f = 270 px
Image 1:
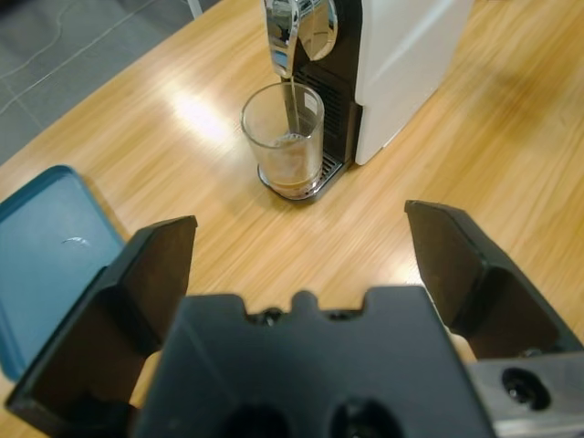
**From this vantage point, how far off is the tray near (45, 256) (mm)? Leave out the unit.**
321

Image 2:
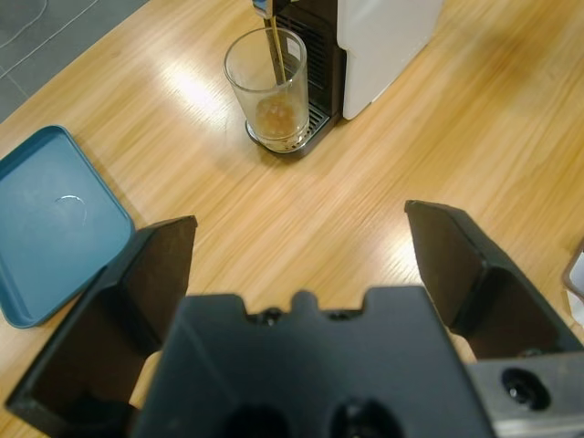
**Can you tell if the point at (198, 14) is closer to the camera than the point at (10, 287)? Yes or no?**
No.

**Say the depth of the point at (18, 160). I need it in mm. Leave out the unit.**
356

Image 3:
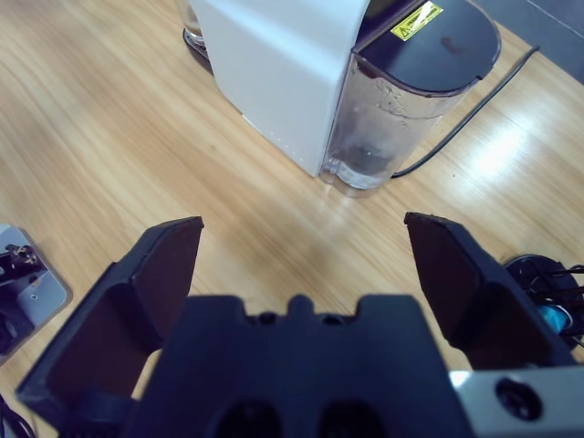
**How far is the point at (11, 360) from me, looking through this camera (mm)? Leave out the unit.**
251

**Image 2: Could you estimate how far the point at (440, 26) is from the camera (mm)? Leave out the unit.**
365

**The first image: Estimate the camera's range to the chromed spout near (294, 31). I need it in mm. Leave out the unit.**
176

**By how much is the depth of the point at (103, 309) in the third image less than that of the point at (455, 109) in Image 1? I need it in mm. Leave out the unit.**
283

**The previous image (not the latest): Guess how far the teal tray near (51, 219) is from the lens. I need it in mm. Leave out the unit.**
326

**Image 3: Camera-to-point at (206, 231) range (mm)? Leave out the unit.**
300

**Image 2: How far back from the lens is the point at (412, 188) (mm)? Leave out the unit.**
300

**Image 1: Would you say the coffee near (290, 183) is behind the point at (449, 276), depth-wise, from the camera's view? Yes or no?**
Yes.

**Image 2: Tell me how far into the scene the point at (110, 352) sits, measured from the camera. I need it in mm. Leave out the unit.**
71

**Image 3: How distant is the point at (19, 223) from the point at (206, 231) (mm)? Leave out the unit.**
205

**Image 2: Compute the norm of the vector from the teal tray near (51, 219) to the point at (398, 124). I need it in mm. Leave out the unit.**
436

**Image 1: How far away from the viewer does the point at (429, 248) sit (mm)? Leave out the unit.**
101

